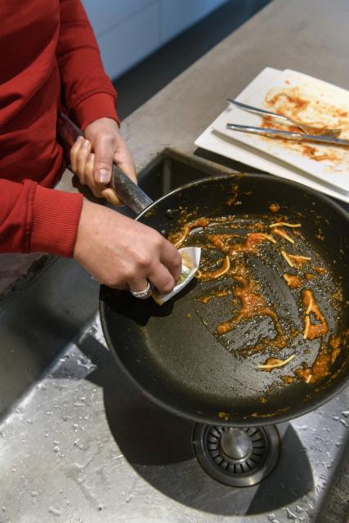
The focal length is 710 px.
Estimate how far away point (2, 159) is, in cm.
88.1
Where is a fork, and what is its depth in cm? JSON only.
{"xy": [288, 120], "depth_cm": 105.3}
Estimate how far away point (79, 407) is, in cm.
97.7
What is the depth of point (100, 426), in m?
0.96
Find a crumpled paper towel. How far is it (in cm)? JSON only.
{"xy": [185, 274], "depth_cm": 86.0}
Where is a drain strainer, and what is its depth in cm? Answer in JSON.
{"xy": [236, 453], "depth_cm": 92.0}
